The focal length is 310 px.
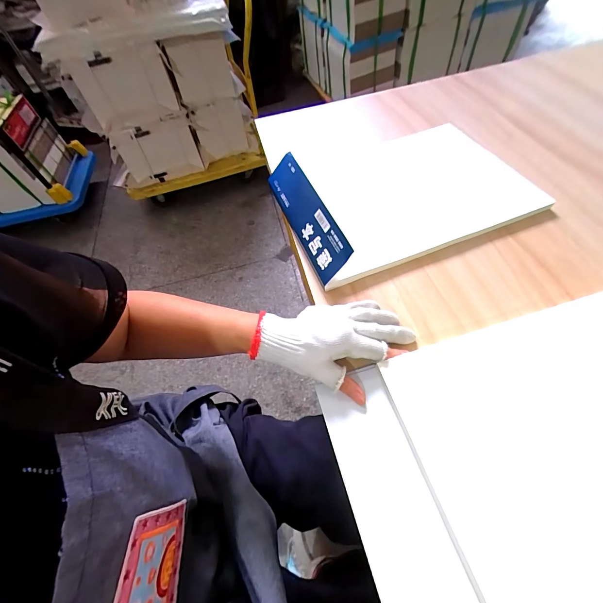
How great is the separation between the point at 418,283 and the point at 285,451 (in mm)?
295

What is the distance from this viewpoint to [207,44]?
1.261 metres

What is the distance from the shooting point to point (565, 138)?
2.536ft

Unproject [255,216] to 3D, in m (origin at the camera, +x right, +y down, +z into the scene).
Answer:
(-0.256, -0.467, 1.690)

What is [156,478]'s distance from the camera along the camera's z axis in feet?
0.789

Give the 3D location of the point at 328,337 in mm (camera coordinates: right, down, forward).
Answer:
(29, 39, 329)

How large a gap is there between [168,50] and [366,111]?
40.93 inches

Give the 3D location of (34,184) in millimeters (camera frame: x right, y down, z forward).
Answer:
(-1353, -592, 1554)

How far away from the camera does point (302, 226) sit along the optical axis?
18.52 inches

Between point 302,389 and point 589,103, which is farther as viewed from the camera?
point 302,389

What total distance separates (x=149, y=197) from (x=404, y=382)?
183.9 centimetres

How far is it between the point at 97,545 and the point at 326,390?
0.736 ft

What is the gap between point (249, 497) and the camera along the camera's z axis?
14.78 inches

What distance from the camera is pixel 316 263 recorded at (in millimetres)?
434

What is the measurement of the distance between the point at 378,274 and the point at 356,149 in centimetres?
56.4

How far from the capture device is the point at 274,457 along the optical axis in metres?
0.420

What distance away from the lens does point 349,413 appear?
332 mm

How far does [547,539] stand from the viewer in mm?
270

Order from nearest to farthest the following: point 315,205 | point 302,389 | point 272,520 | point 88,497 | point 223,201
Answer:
1. point 88,497
2. point 272,520
3. point 315,205
4. point 302,389
5. point 223,201

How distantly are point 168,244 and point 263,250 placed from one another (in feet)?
1.805

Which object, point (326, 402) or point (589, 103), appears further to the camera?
point (589, 103)

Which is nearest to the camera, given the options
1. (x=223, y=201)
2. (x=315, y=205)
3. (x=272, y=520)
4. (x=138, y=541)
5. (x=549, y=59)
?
(x=138, y=541)

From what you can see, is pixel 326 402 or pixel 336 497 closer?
pixel 326 402
